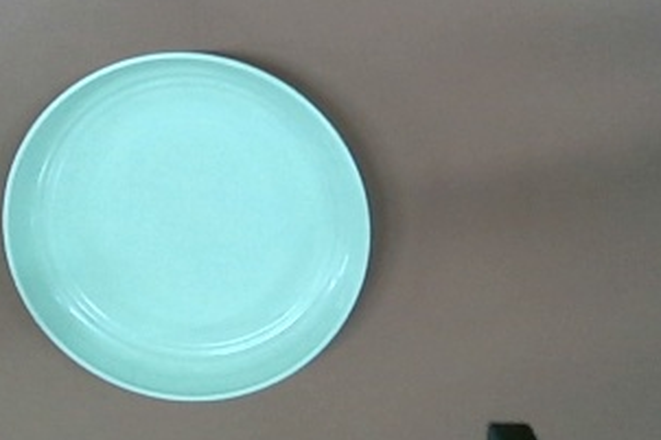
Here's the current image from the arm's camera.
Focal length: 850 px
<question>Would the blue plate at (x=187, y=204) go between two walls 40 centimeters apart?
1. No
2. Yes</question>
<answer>2</answer>
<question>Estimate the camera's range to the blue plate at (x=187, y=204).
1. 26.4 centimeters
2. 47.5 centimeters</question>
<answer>2</answer>
